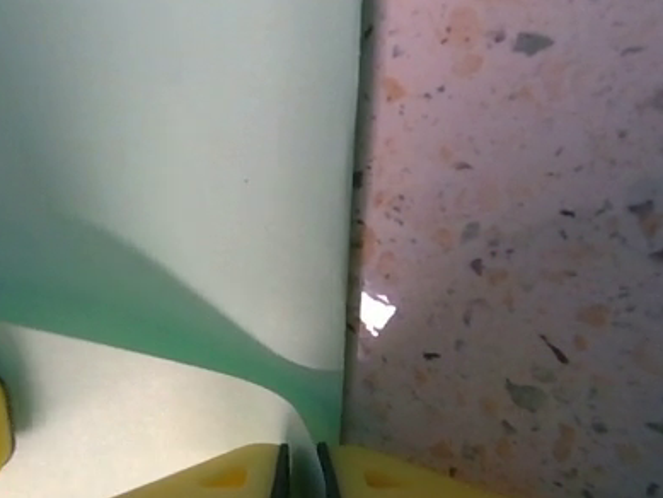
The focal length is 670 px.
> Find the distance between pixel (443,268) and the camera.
0.080 metres
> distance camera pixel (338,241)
0.088 metres
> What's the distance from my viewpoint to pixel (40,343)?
0.131 metres
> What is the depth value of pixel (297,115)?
0.086 metres
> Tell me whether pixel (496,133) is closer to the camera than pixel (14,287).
yep
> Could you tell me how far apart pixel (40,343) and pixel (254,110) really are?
0.074 metres
